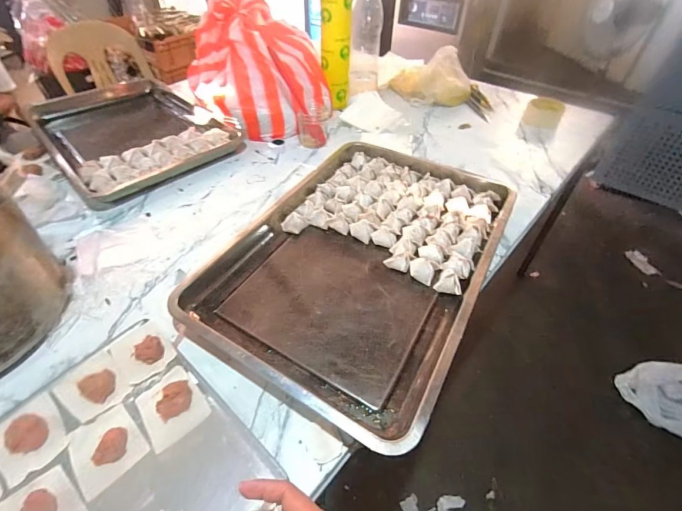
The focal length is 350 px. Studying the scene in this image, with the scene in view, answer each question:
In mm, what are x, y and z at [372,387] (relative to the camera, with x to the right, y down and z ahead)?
(40, 176, 478)

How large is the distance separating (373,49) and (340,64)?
0.135 meters

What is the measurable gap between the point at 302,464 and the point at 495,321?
3.197 feet

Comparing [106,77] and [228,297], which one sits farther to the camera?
[106,77]

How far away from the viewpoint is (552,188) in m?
0.796

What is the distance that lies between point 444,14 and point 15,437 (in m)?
2.687

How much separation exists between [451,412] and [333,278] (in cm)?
72.4

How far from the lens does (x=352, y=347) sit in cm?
51.6

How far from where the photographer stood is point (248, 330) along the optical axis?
1.723 feet

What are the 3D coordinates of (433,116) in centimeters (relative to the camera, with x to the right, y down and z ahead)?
(27.4, -41.6, 105.3)

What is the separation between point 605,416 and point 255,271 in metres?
1.250

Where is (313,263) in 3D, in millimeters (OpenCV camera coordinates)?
(-51, 13, 624)

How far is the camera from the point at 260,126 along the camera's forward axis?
914mm

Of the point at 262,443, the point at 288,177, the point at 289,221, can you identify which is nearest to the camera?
the point at 262,443

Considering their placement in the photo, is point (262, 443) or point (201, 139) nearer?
point (262, 443)

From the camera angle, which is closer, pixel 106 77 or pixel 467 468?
pixel 467 468

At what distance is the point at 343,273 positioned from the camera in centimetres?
61.1

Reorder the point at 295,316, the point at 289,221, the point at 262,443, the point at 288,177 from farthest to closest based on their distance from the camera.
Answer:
1. the point at 288,177
2. the point at 289,221
3. the point at 295,316
4. the point at 262,443

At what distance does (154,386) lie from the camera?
46.8 centimetres

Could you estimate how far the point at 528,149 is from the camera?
2.971 feet

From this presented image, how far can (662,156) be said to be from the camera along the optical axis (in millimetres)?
1650

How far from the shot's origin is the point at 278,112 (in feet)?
3.013

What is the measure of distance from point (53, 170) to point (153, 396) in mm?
734
